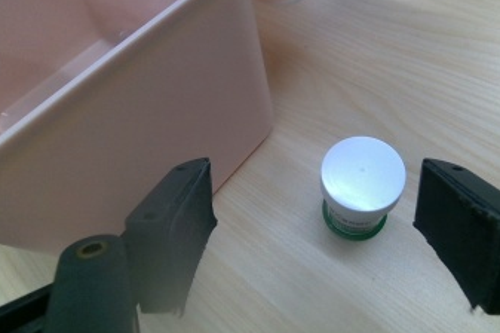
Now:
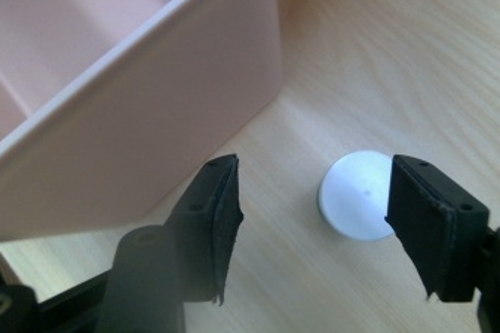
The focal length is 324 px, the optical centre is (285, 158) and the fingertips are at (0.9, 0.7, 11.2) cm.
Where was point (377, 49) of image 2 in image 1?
[351, 85]
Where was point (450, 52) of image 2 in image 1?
[416, 79]
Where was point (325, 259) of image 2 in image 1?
[344, 272]
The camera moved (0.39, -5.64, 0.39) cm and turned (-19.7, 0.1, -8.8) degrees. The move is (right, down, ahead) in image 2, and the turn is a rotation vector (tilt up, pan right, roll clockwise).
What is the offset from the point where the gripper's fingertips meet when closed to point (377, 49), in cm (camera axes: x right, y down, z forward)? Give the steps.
In image 1: (351, 85)
Lens distortion: small
With the camera's turn undone = (351, 85) rotated by (19.7, -0.1, 8.8) degrees = (381, -33)
Parallax in y = -33 - 49 = -82 px
Pixels from centre = -33 - 158 = -191 px
Depth = (focal length * move down - pixels from centre * move ahead) / parallax = (324 * (-5.64) - (-191) * 0.39) / (-82) = (-1827.36 - (-74.49)) / (-82) = -1752.87 / (-82) = 21.4 cm
Right of the camera = (x - centre x) * depth / focal length = (377 - 285) * 21.4 / 324 = 6.1 cm
Down from the camera = (y - centre y) * depth / focal length = (49 - 158) * 21.4 / 324 = -7.2 cm
From the fingertips = (right, down, depth) - fingertips = (6.1, -7.2, 21.4) - (0.9, 0.7, 11.2) = (5.2, -7.9, 10.2) cm
Between the fingers? no
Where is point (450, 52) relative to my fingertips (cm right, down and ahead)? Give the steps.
In image 1: (416, 79)
Lens distortion: small
With the camera's turn undone = (416, 79) rotated by (19.7, -0.1, 8.8) degrees = (456, -29)
Parallax in y = -29 - 52 = -81 px
Pixels from centre = -29 - 158 = -187 px
Depth = (focal length * move down - pixels from centre * move ahead) / parallax = (324 * (-5.64) - (-187) * 0.39) / (-81) = (-1827.36 - (-72.93)) / (-81) = -1754.43 / (-81) = 21.7 cm
Right of the camera = (x - centre x) * depth / focal length = (450 - 285) * 21.7 / 324 = 11.1 cm
Down from the camera = (y - centre y) * depth / focal length = (52 - 158) * 21.7 / 324 = -7.1 cm
From the fingertips = (right, down, depth) - fingertips = (11.1, -7.1, 21.7) - (0.9, 0.7, 11.2) = (10.2, -7.8, 10.5) cm
Between the fingers? no
